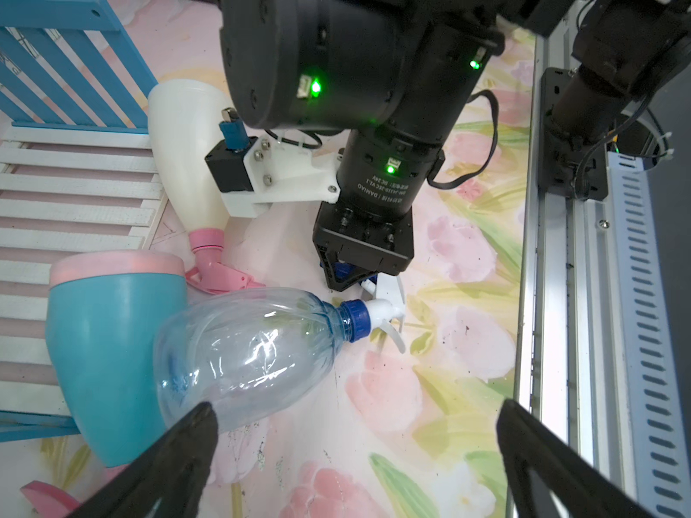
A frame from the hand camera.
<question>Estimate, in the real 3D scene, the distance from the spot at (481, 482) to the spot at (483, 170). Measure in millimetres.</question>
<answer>288 mm or so.</answer>
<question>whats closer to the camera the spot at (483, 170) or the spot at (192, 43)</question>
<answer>It's the spot at (483, 170).</answer>
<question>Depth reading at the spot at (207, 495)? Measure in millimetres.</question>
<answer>It's 229 mm away.</answer>
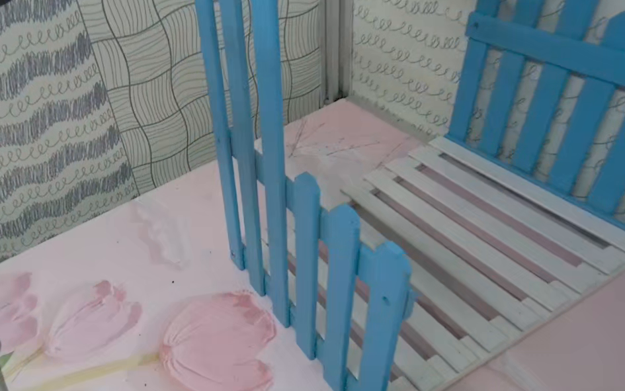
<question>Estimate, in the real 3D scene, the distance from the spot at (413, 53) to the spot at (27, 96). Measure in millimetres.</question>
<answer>464 mm or so.</answer>
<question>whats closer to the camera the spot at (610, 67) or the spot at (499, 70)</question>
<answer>It's the spot at (610, 67).</answer>
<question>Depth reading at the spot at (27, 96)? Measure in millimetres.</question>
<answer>It's 456 mm away.</answer>
